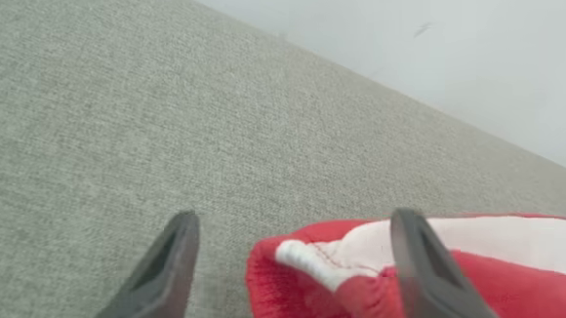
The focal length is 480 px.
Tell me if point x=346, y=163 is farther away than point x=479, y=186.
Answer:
No
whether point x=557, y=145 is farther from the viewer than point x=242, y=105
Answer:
Yes
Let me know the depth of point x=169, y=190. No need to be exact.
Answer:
The depth is 164 mm.
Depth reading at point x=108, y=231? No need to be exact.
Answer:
Close to 141 mm.
